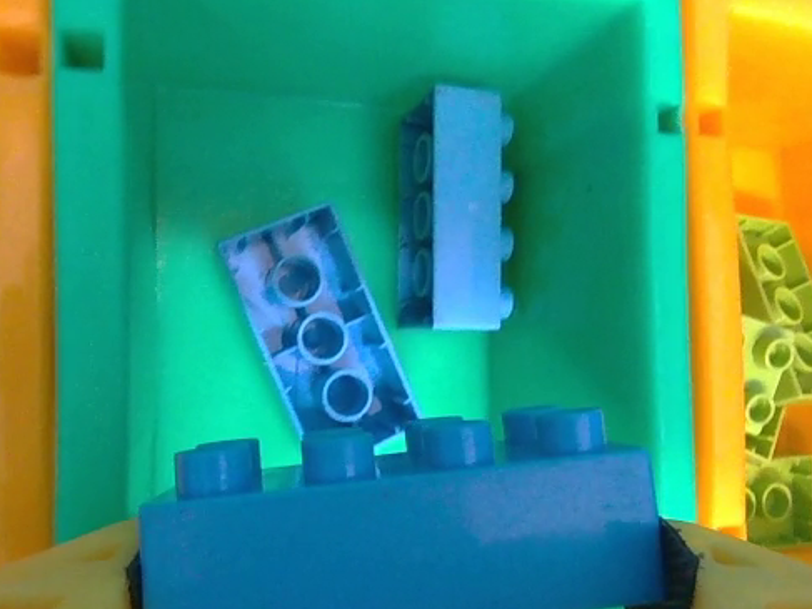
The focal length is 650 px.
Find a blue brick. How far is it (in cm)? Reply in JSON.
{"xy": [355, 549], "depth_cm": 7.5}
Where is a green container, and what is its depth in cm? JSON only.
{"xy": [244, 60], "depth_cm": 16.4}
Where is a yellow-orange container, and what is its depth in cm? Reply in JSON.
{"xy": [811, 85], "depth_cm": 17.8}
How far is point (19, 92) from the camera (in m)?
0.100
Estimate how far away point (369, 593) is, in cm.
7.5
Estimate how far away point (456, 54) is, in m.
0.159
